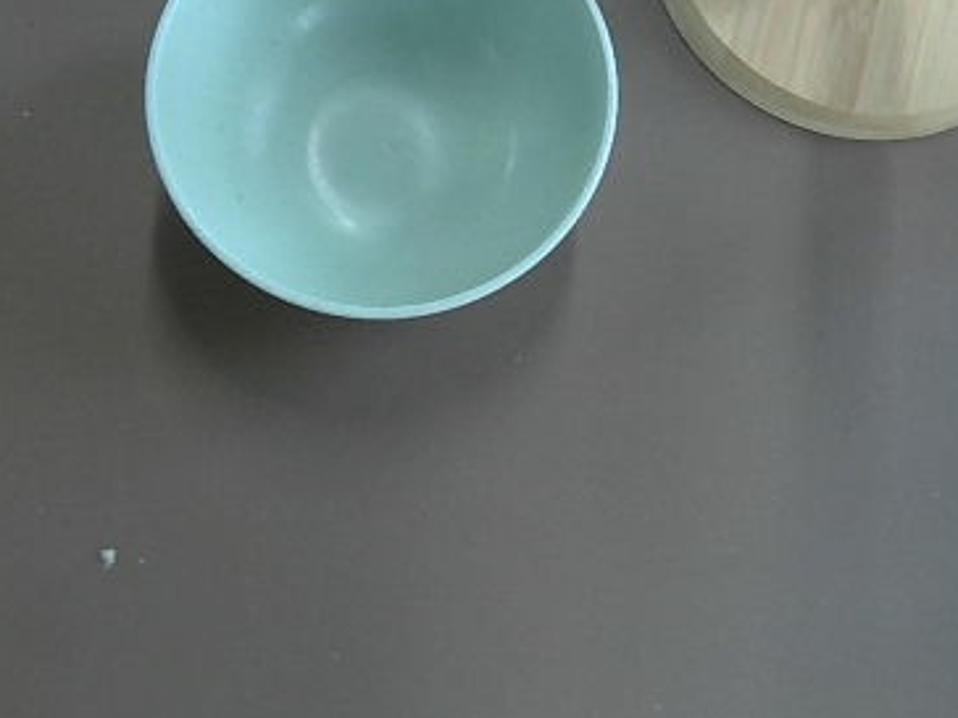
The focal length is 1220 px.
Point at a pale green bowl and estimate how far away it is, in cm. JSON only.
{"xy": [385, 61], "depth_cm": 39.2}
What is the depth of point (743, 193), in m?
0.404
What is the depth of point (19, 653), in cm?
36.7
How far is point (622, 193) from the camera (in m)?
0.403
